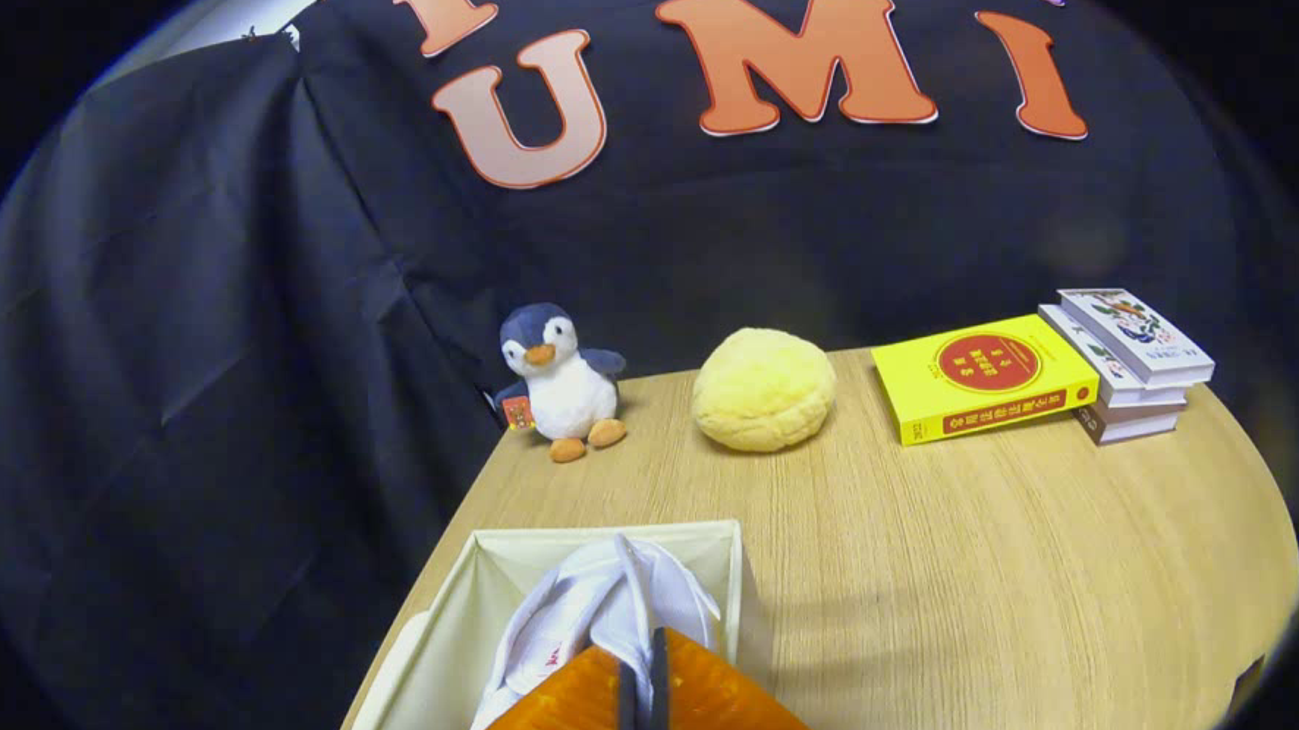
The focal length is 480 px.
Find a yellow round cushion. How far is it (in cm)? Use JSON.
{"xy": [766, 378], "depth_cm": 48.4}
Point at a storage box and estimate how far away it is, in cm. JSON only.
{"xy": [433, 672], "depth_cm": 24.6}
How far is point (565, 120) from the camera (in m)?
0.581
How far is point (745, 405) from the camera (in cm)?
49.2
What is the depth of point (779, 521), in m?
0.454
